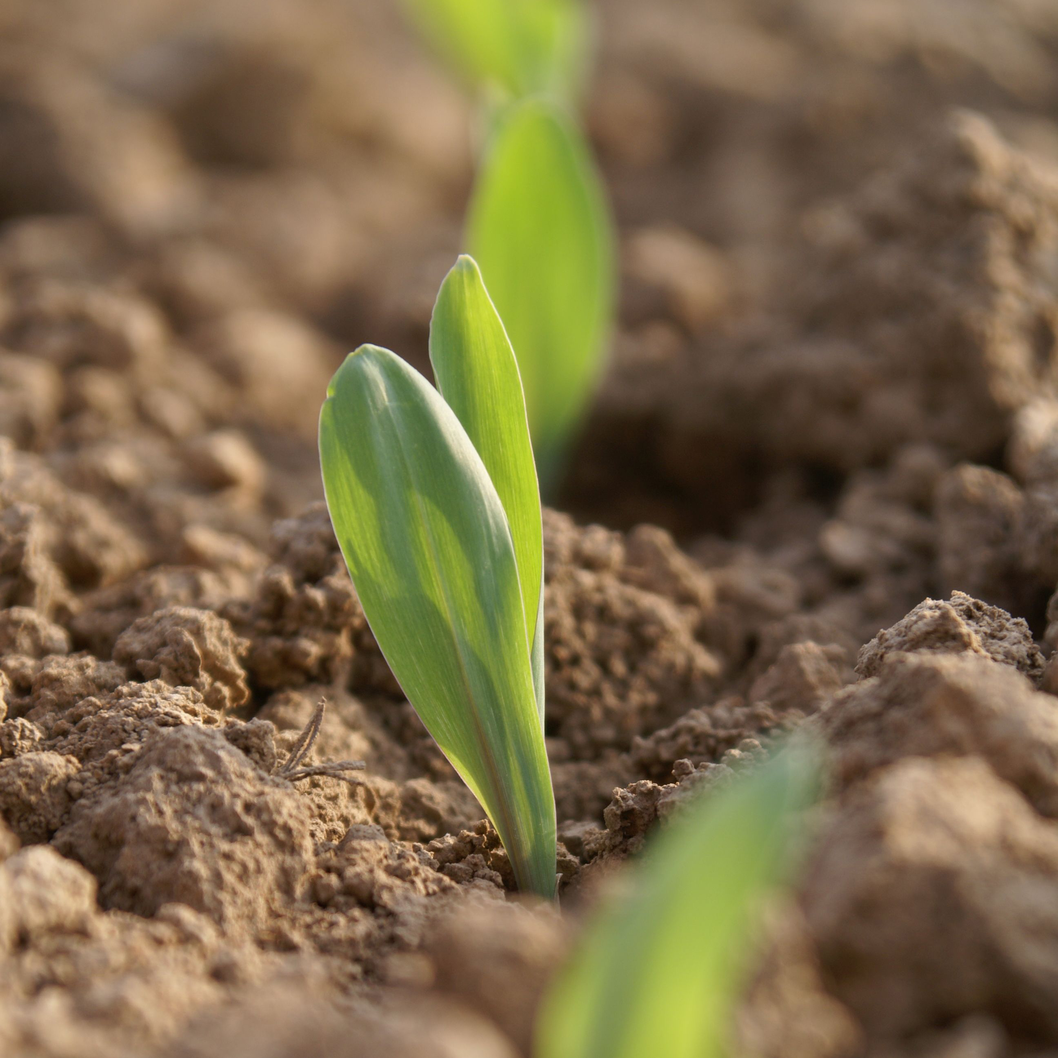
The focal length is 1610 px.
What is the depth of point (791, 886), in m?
0.101
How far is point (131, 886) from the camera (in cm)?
11.2
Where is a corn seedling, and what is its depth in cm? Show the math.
Pixel: (452, 552)
Edge pixels: (457, 261), (521, 885)
Size in pixels = sqrt((521 - 457)**2 + (885 - 261)**2) = 627 px
Real size ~ 4.6 cm
Distance from the camera = focal length * real size / size in pixels = 1610 * 4.6 / 627 = 11.8 cm
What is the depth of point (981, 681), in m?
0.107
